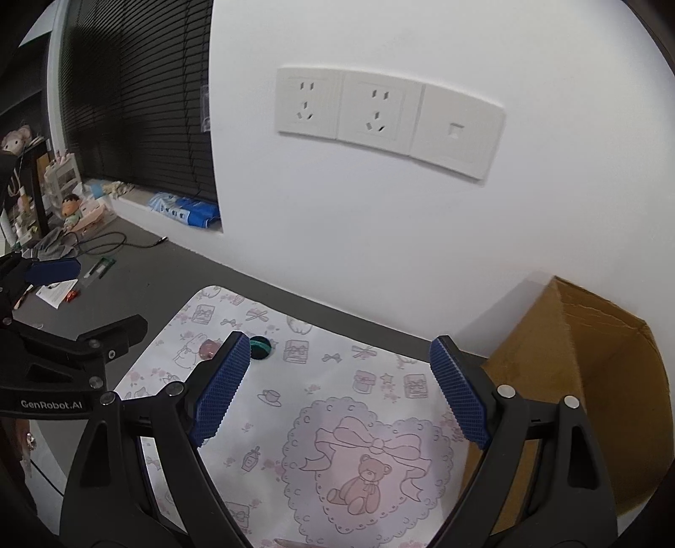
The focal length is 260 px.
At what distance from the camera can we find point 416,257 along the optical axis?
33.8cm

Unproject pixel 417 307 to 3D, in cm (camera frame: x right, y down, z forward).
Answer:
(12.2, 6.3, 39.0)

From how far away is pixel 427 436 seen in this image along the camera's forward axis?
0.966ft

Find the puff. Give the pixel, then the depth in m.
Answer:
(263, 347), 0.371 m

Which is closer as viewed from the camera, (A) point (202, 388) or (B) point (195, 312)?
(A) point (202, 388)

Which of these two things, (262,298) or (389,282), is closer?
(389,282)

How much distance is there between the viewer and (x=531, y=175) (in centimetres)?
21.4

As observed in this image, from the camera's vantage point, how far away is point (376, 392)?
0.348m

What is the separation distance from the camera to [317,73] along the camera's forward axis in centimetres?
23.1

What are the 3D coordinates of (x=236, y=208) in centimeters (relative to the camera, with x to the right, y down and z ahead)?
(-17.2, -9.7, 40.6)

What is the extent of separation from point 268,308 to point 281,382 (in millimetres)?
143

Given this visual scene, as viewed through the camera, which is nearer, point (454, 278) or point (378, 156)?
point (378, 156)

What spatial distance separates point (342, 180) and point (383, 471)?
1.241 feet

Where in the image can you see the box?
(590, 388)

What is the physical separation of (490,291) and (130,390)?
0.569 meters

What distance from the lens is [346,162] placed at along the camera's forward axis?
29.3 centimetres

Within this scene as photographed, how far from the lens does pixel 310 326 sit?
0.429 meters

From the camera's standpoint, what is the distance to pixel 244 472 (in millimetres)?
236

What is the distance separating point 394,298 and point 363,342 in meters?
0.090
